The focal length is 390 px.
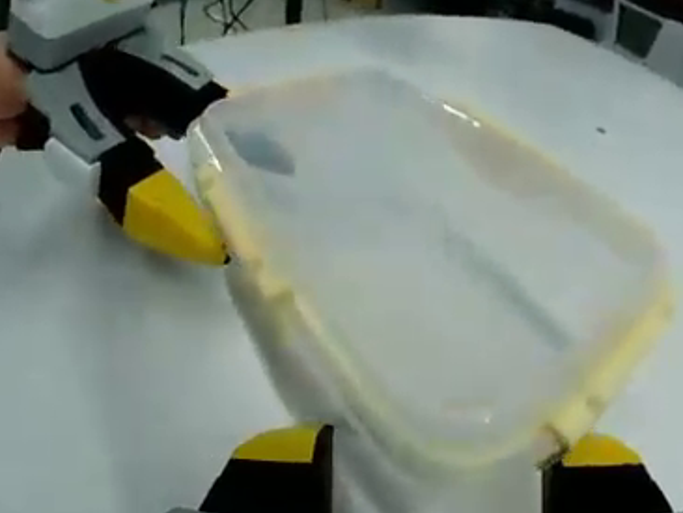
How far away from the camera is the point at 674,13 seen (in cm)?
111.9

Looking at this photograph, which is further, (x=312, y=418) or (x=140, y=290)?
(x=140, y=290)

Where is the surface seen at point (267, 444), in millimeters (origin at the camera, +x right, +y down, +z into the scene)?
(-21, 48, 94)

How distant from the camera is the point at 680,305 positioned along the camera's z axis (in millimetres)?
163

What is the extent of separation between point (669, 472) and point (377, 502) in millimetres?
120

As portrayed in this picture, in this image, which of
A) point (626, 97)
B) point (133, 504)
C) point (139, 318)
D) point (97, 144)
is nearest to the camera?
point (133, 504)

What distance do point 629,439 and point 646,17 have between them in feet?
6.98

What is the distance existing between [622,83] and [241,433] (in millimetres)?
694

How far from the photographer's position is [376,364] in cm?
14.3

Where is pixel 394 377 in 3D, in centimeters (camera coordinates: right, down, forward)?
(1.8, 4.4, 13.9)

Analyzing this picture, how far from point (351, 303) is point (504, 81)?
0.37m

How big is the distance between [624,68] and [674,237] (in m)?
0.62

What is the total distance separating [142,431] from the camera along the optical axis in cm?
13.1

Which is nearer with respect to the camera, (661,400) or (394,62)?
(661,400)

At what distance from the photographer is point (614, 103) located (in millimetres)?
393

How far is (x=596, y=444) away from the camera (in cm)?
7.7

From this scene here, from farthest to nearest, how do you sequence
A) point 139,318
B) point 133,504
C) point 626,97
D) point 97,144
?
1. point 626,97
2. point 139,318
3. point 97,144
4. point 133,504

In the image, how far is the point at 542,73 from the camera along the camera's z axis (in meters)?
0.45

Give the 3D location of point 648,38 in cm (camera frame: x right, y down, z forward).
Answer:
(142.9, -111.2, 128.3)

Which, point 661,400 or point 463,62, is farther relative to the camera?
point 463,62

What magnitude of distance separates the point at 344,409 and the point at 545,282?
0.11 metres

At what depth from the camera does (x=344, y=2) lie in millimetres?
4320

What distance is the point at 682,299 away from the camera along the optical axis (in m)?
0.17
